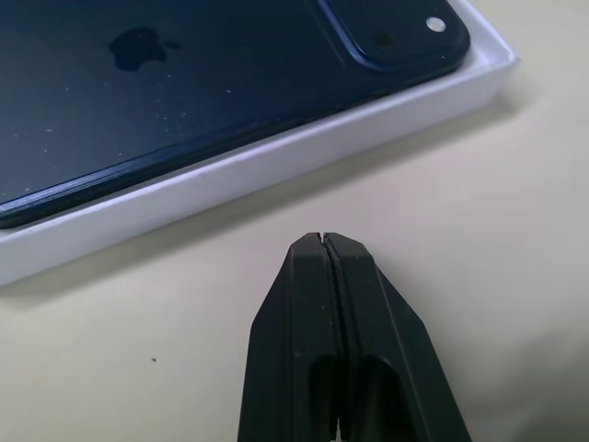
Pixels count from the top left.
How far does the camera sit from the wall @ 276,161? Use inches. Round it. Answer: Roughly 4in.
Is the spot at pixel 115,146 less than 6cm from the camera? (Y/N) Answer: N.
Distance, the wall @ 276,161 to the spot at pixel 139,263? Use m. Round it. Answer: Roughly 0.05m.
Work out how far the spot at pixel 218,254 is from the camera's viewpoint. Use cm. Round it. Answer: Roughly 11cm.
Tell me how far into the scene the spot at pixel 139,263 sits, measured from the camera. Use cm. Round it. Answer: Roughly 11cm.
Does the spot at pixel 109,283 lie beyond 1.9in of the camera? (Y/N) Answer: Y.
